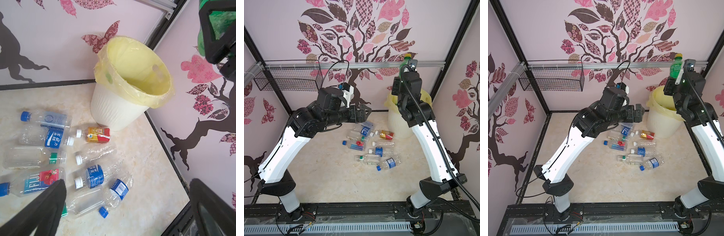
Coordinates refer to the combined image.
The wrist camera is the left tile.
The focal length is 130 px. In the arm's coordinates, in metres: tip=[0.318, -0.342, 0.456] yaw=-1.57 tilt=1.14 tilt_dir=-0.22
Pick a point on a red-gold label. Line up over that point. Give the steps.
Red-gold label: at (98, 135)
Spot straight below the gripper: (64, 209)
Gap right in the image ≈ 0.064 m
Gap up in the image ≈ 0.228 m
Image right, in the arm's axes = (cos(yaw), sin(yaw)) = (cos(-1.57), sin(-1.57)) = (0.001, -1.000)
Image up, in the arm's axes = (-sin(yaw), cos(yaw)) = (1.000, 0.001)
Move = gap right × image right + gap up × image up = 0.064 × (0.001, -1.000) + 0.228 × (1.000, 0.001) = (0.228, -0.064) m
Target = tip + move = (0.318, -0.342) + (0.228, -0.064) = (0.546, -0.406) m
Length of the move = √(0.228² + (-0.064)²) = 0.237 m
Already lined up (within 0.02 m)? 0.237 ≥ 0.02, so no
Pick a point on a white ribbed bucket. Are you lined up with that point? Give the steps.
White ribbed bucket: at (115, 110)
Spot straight below the gripper: (64, 209)
Gap right in the image ≈ 0.091 m
Gap up in the image ≈ 0.278 m
Image right, in the arm's axes = (cos(yaw), sin(yaw)) = (cos(-1.57), sin(-1.57)) = (0.001, -1.000)
Image up, in the arm's axes = (-sin(yaw), cos(yaw)) = (1.000, 0.001)
Move = gap right × image right + gap up × image up = 0.091 × (0.001, -1.000) + 0.278 × (1.000, 0.001) = (0.278, -0.091) m
Target = tip + move = (0.318, -0.342) + (0.278, -0.091) = (0.596, -0.433) m
Length of the move = √(0.278² + (-0.091)²) = 0.293 m
Lined up (within 0.02 m)? 0.293 ≥ 0.02, so no
